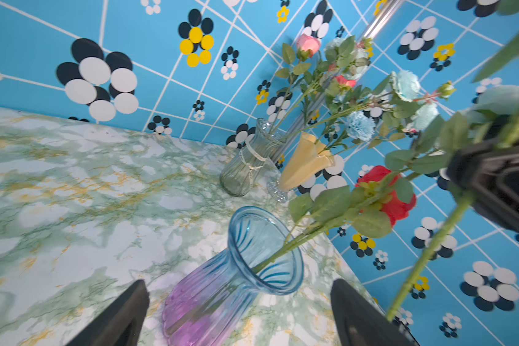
What's the left-right and up-down distance between where the gripper is pointing and the stem near 466,200? (in cm)
right by 13.5, up by 2.0
